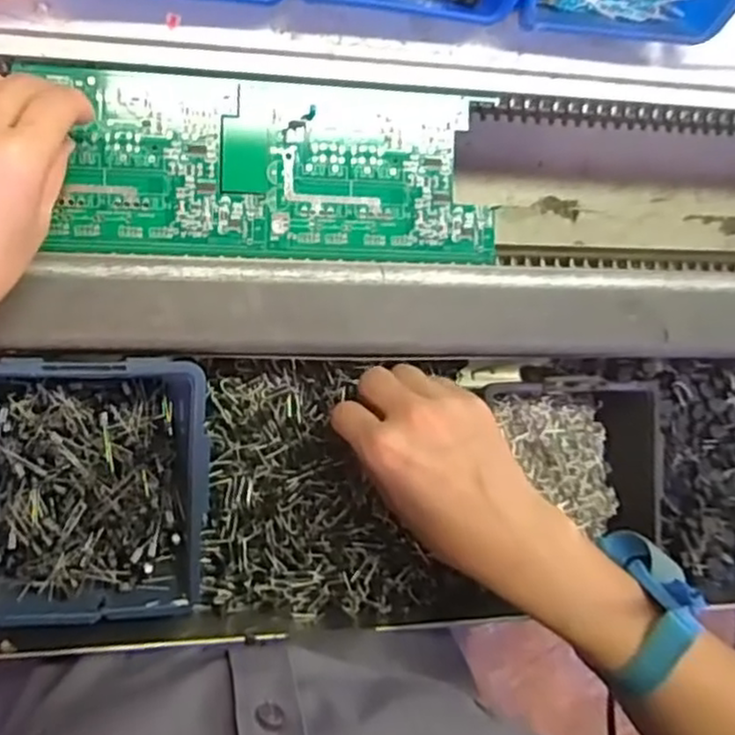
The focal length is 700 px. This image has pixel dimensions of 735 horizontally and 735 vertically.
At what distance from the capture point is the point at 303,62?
35.7 centimetres

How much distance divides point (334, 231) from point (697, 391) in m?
0.275

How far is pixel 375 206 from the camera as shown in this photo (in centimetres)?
38.6

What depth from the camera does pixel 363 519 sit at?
431 mm

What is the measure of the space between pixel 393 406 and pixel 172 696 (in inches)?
6.48

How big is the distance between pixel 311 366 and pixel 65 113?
0.202 meters

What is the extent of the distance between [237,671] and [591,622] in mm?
166

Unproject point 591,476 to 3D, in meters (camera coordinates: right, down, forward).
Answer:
(0.129, 0.062, 0.467)

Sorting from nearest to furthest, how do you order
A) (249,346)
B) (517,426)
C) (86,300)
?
(86,300), (249,346), (517,426)

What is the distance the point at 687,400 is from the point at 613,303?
11.7 cm

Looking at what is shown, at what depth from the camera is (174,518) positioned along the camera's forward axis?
0.379m

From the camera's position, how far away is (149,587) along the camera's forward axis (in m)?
0.385

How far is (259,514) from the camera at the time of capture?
41.7 cm

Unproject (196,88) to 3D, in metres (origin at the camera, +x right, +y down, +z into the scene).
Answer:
(-0.091, -0.149, 0.347)

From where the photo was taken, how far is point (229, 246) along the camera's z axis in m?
0.362

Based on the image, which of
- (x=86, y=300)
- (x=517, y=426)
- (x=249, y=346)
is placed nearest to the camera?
(x=86, y=300)

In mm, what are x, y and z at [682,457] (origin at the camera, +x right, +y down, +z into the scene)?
(199, 53, 513)

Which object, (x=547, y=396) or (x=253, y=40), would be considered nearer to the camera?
(x=253, y=40)

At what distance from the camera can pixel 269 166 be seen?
365 millimetres

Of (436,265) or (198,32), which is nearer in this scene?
(198,32)

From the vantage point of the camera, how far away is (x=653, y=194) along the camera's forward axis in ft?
1.860

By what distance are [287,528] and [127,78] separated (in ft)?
0.882
